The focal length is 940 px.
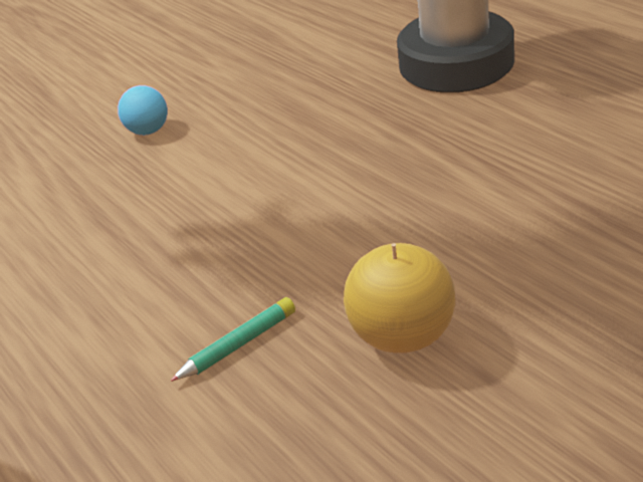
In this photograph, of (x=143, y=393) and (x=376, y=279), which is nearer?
(x=376, y=279)

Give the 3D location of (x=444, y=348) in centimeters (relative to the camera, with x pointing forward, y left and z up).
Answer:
(57.2, -7.5, -6.6)

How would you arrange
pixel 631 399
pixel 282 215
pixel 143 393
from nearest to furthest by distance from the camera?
1. pixel 631 399
2. pixel 143 393
3. pixel 282 215

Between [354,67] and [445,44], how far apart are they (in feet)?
0.337

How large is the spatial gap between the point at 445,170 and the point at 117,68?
0.392 metres

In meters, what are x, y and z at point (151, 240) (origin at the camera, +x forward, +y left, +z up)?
(0.702, 0.127, 0.000)

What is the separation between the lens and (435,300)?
1.770 ft

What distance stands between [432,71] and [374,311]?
0.331m

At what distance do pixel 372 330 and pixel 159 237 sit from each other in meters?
0.226

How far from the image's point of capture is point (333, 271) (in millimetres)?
645

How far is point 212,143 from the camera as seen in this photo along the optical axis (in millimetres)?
803

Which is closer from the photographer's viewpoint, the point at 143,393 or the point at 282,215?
the point at 143,393

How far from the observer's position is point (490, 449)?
50.7 centimetres

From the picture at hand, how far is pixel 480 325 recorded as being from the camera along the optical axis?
0.583 m

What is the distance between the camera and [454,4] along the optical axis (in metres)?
0.785

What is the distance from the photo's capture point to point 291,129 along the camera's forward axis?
0.804 metres

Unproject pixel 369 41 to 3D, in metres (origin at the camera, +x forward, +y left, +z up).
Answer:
(0.917, -0.047, 0.194)

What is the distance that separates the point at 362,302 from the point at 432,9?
1.144ft

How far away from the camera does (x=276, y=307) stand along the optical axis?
605 mm

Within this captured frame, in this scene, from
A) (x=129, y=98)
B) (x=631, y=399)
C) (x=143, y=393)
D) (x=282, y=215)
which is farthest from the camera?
(x=129, y=98)

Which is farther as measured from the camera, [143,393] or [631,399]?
[143,393]

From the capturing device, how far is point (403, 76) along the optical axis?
840 mm

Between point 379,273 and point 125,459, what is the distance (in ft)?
0.590
